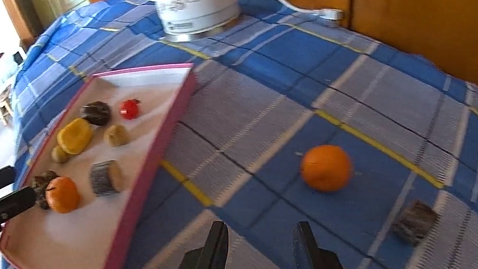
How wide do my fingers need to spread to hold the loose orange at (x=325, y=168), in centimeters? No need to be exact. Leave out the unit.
5
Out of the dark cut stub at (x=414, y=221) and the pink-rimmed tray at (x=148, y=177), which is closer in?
dark cut stub
